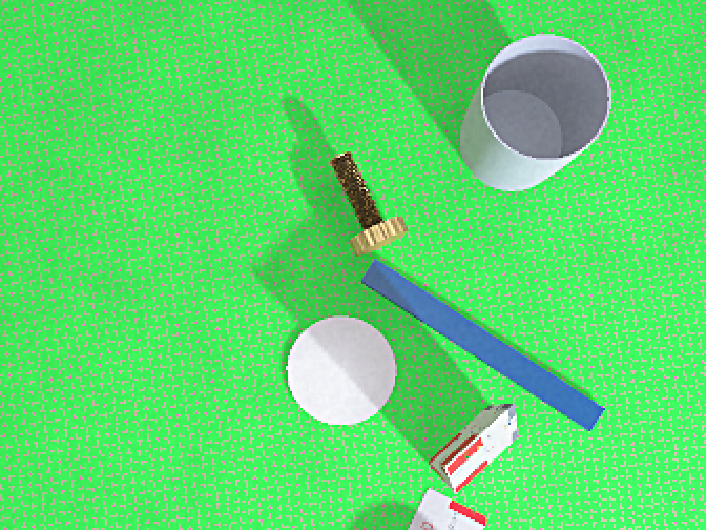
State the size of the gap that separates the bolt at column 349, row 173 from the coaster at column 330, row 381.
5.0 cm

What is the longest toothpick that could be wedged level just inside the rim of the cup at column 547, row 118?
9.1 cm

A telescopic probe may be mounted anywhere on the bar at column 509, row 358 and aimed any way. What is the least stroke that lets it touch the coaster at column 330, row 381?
2.6 cm

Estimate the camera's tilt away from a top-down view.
9 deg

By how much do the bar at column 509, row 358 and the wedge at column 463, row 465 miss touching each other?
2.7 cm

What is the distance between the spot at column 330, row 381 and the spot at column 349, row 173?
17.0 cm

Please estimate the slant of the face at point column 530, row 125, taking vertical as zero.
90 deg

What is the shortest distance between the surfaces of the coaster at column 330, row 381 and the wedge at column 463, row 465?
5.8 cm

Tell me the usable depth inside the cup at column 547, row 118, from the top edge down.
12.5 cm

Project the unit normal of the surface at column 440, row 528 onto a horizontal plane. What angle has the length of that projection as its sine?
0 deg

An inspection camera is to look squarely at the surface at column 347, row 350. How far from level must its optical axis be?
90 deg

